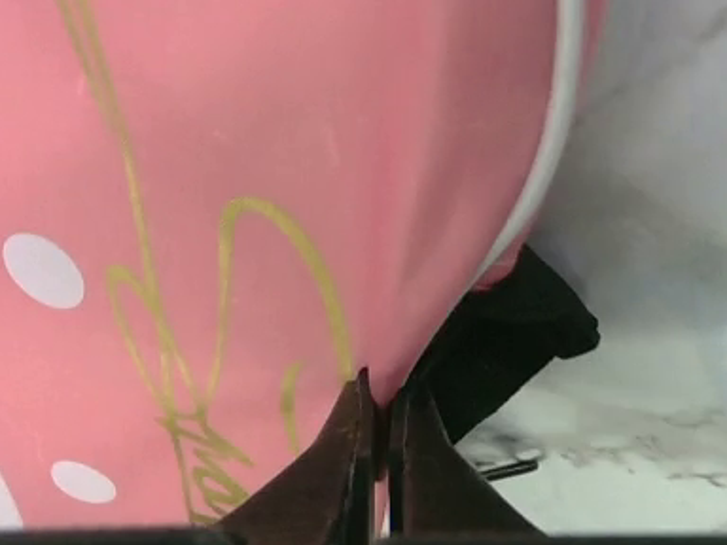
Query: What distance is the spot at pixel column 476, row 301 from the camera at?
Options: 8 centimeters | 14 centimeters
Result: 14 centimeters
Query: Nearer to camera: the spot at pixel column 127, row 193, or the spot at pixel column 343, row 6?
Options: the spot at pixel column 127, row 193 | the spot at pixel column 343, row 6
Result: the spot at pixel column 343, row 6
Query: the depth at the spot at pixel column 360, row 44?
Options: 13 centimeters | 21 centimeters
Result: 13 centimeters
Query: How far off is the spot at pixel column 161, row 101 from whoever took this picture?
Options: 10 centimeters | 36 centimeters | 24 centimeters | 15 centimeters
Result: 15 centimeters
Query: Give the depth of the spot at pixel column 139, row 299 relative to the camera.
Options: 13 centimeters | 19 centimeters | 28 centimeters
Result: 19 centimeters
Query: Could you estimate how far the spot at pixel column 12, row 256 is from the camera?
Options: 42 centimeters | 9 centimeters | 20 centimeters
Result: 20 centimeters
